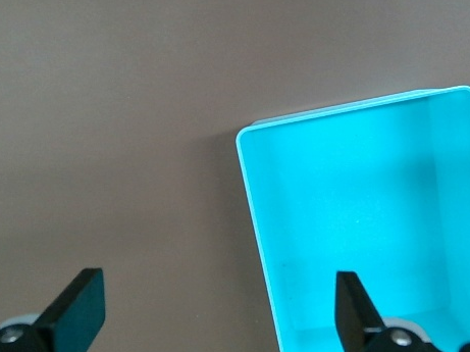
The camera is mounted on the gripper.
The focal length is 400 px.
Operator: sideways move needed to align with the turquoise bin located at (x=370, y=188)?
Robot: Right by 0.17 metres.
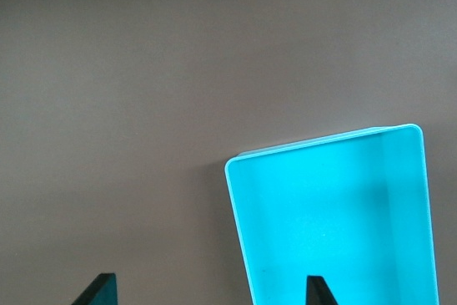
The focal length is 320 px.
Operator: sideways move needed to align with the turquoise bin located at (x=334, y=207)?
Robot: Right by 0.17 metres.
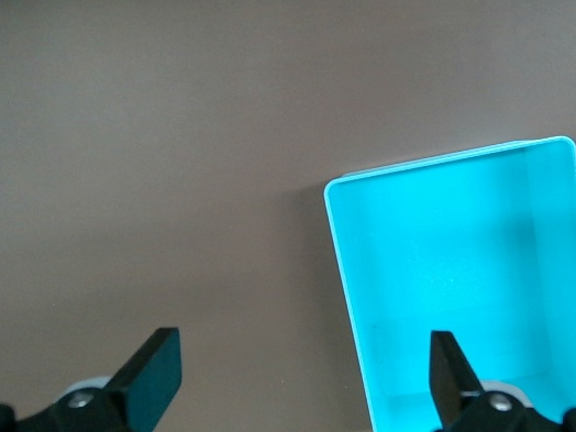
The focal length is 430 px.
Operator: sideways move needed to align with the turquoise bin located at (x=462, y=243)?
Robot: Right by 0.17 metres.
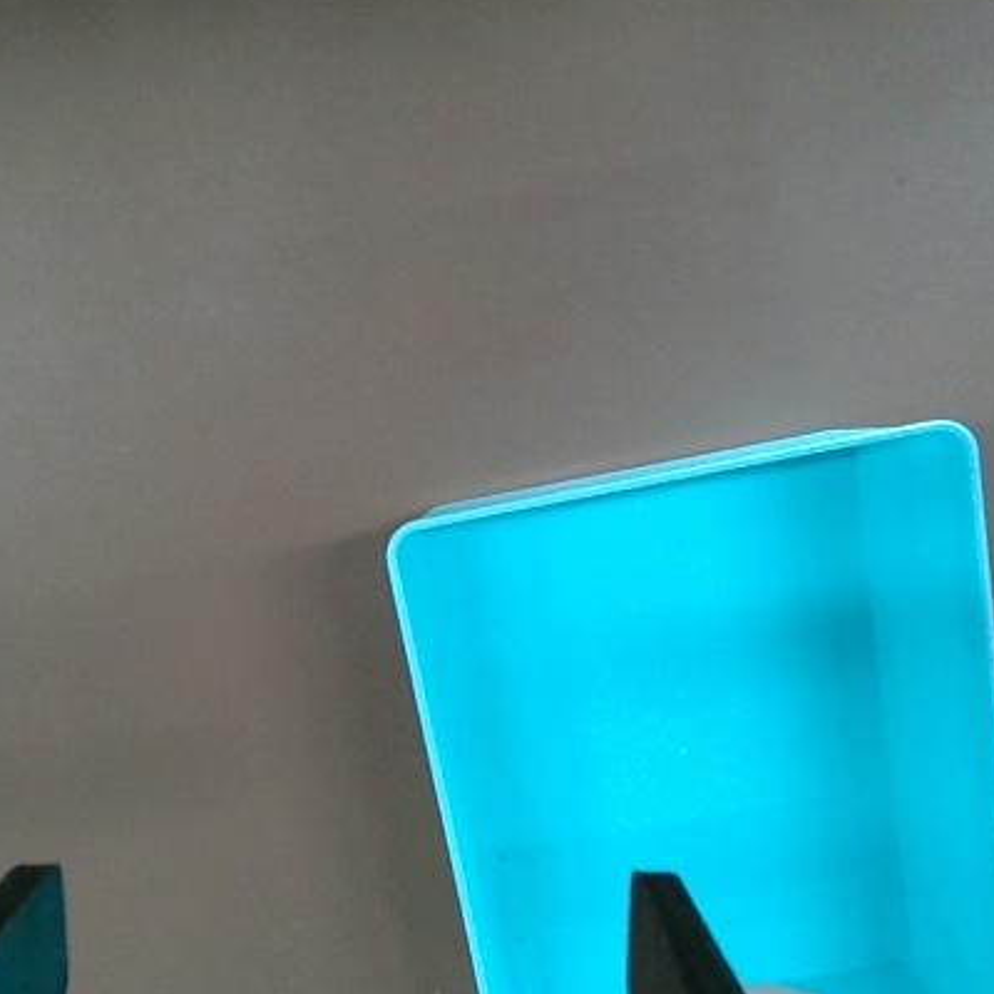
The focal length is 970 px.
Operator: sideways move needed to align with the turquoise bin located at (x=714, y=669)?
Robot: Right by 0.17 metres.
